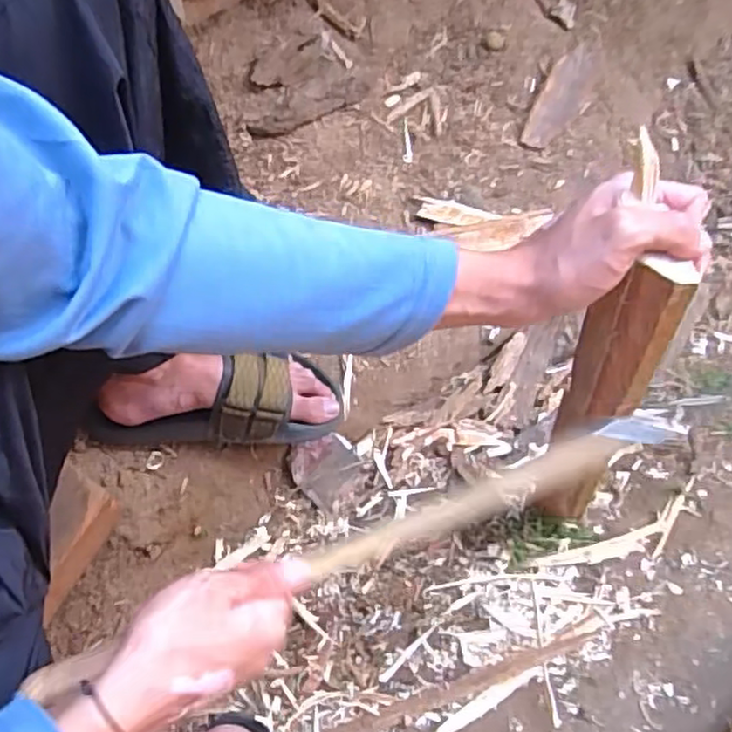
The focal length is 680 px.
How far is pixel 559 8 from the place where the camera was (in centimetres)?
95.5

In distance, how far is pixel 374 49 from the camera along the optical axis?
87.3 centimetres

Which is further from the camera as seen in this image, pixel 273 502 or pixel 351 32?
pixel 351 32

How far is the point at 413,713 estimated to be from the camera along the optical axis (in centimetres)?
69.9

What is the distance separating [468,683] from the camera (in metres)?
0.703

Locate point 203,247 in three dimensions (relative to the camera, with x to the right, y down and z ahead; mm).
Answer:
(-83, -59, 342)

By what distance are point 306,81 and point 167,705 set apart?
70.3cm

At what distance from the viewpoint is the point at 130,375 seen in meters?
0.598

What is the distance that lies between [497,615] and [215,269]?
0.566 metres

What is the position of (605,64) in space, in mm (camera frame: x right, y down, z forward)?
(313, -396, 972)

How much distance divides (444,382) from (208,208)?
496 mm

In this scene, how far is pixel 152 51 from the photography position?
381 mm

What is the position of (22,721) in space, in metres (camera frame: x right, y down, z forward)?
(-0.175, 0.181, 0.319)

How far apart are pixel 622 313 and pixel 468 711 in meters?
0.472

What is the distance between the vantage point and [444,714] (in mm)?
696

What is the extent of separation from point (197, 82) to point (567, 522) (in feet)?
2.054

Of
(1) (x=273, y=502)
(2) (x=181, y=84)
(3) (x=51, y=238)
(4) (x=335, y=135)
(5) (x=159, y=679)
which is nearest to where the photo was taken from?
(3) (x=51, y=238)

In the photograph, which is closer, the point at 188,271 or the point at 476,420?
the point at 188,271

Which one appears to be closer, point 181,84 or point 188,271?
point 188,271

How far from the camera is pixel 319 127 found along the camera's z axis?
0.822 meters

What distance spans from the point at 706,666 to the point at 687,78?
30.16 inches

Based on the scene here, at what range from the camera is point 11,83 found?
29.2cm

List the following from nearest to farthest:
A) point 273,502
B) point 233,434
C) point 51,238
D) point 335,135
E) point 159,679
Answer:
point 51,238 → point 159,679 → point 233,434 → point 273,502 → point 335,135
